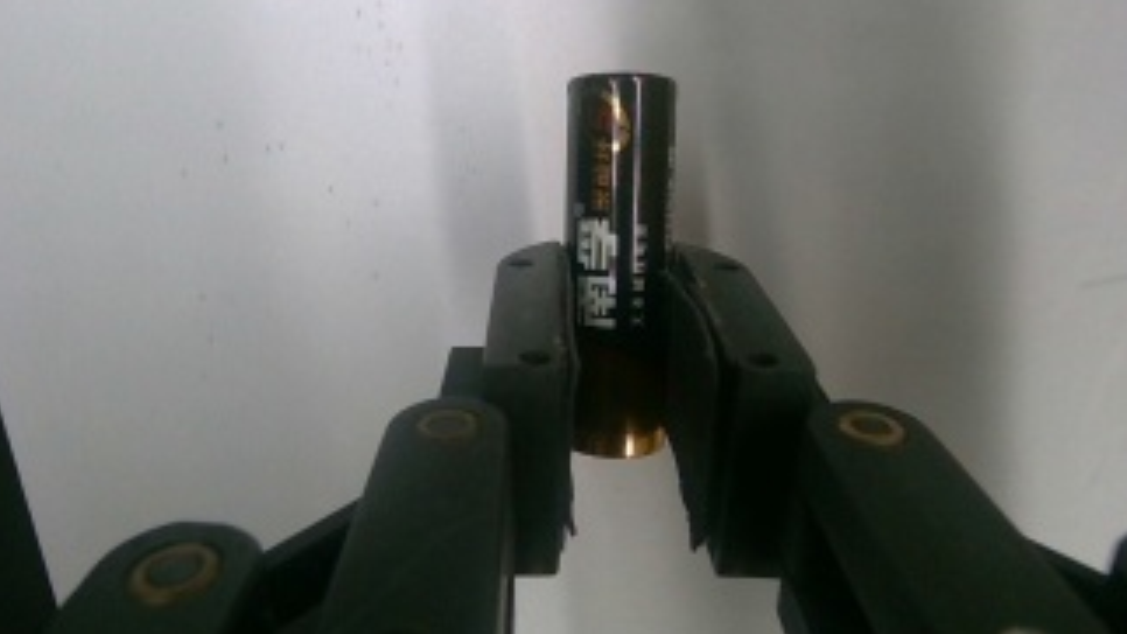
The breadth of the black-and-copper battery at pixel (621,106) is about 1.2 cm.
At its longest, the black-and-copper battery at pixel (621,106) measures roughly 4.8 cm.
